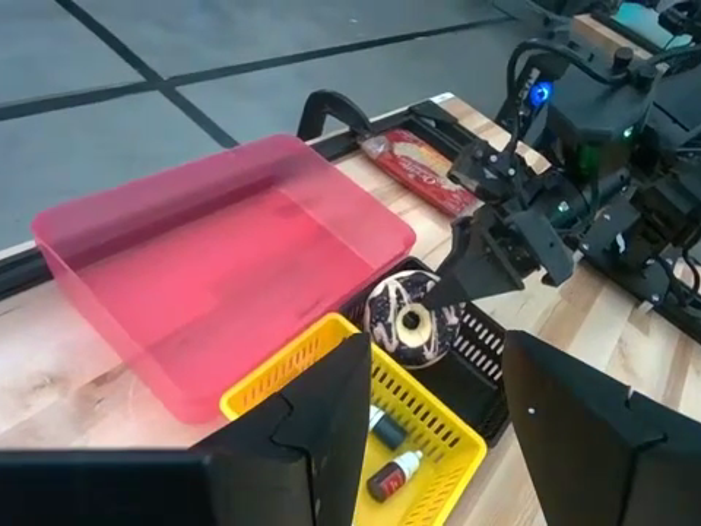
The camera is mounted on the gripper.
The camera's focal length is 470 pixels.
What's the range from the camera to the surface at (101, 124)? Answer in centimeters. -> Approximately 188.6 cm.
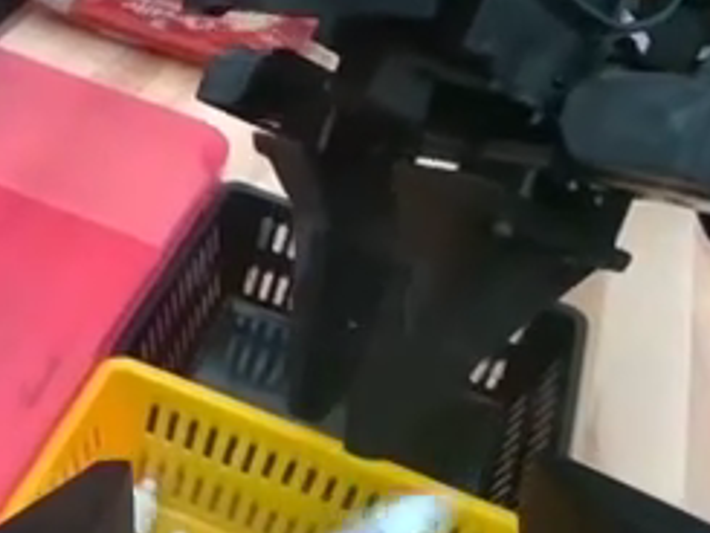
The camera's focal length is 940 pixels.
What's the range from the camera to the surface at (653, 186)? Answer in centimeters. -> Approximately 18.4 cm.
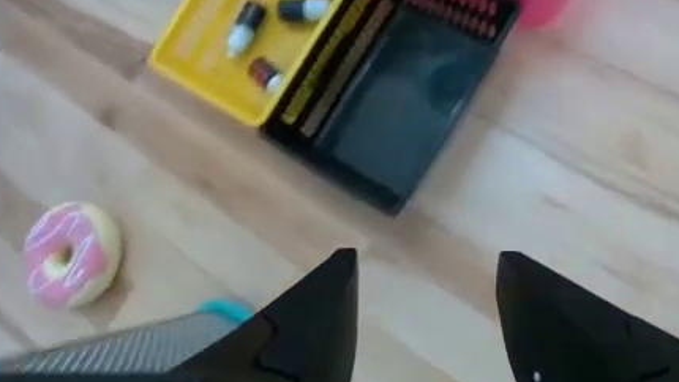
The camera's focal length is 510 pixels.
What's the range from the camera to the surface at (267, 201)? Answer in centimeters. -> Approximately 39.7 cm.
